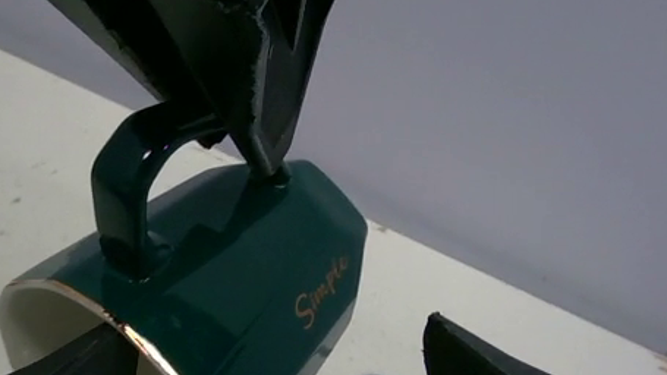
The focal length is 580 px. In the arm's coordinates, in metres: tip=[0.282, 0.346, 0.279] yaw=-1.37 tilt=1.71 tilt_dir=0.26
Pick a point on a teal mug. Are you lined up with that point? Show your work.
Teal mug: pixel (242, 314)
Going straight down, the gripper lands at: (272, 323)
Error right in the image ≈ -0.008 m
Error up in the image ≈ -0.001 m
Image right, in the arm's axes = (cos(yaw), sin(yaw)) = (cos(-1.37), sin(-1.37)) = (0.199, -0.980)
Image up, in the arm's axes = (-sin(yaw), cos(yaw)) = (0.980, 0.199)
Move = error right · image right + error up · image up = -0.008 · (0.199, -0.980) + (-0.001) · (0.980, 0.199) = (-0.003, 0.008) m
New position = tip + move = (0.282, 0.346) + (-0.003, 0.008) = (0.279, 0.354) m
Length of the move = √((-0.003)² + 0.008²) = 0.009 m
Lined up (within 0.02 m)? 0.009 < 0.02, so yes
